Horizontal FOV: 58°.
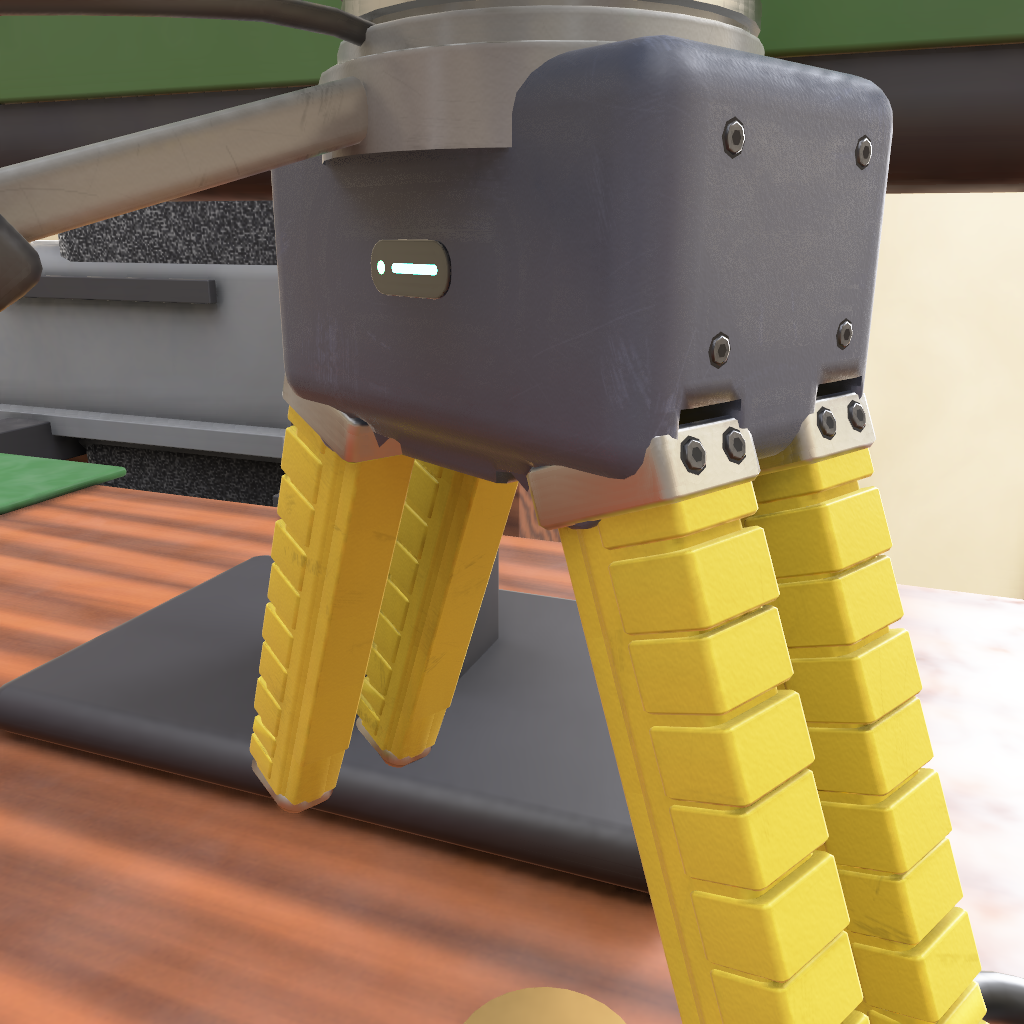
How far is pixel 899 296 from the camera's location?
60.99 inches

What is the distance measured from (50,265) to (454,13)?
1372 millimetres

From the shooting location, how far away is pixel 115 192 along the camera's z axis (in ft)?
0.348

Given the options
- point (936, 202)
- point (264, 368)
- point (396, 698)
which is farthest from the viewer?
point (936, 202)

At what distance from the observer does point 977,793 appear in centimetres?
32.6

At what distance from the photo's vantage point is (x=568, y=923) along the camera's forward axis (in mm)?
264

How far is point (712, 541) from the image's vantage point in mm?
114

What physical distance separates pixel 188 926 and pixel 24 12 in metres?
0.238

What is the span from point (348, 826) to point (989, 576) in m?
1.582

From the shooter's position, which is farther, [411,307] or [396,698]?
[396,698]

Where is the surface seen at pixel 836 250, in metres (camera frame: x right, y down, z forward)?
(0.043, -0.035, 0.124)

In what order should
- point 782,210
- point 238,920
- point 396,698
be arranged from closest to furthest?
1. point 782,210
2. point 396,698
3. point 238,920

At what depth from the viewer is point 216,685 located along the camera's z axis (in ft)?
1.178

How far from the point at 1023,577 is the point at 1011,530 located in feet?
0.285

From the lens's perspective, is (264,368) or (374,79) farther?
(264,368)

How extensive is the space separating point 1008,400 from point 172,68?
153.3 cm

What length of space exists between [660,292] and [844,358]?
4.1cm

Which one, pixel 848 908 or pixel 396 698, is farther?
pixel 396 698

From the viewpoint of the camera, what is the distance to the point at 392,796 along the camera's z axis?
0.296m

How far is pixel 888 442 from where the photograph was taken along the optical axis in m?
1.617

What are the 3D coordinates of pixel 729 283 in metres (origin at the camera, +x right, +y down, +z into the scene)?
(0.026, -0.027, 0.110)

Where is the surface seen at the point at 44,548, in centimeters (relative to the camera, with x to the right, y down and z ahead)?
(-29.0, 2.3, 57.5)

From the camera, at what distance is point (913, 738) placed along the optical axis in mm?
137
